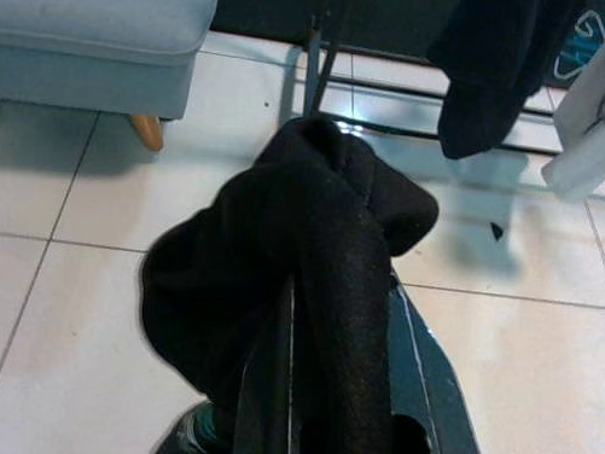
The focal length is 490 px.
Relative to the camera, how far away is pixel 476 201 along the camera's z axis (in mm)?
1079

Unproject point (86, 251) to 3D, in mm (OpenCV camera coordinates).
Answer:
(-372, 41, 851)

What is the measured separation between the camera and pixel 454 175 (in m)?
1.106

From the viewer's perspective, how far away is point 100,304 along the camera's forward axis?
0.811 meters

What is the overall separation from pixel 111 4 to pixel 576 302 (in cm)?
99.7

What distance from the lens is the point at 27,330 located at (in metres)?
0.769

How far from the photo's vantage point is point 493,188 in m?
1.110

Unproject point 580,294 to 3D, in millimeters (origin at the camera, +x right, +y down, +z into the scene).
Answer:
(570, 137, 1006)

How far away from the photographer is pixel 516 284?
98.4 centimetres

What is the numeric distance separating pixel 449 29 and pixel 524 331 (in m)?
0.580

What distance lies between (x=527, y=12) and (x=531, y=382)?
2.057ft

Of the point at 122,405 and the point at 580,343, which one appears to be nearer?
the point at 122,405

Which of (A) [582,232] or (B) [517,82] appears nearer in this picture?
(B) [517,82]

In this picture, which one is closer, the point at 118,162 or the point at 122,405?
the point at 122,405

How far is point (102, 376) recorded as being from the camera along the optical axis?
755 mm

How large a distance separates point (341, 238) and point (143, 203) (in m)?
0.898

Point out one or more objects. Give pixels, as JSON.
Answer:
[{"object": "black garment", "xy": [278, 275]}]

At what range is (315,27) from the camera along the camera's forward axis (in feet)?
3.529
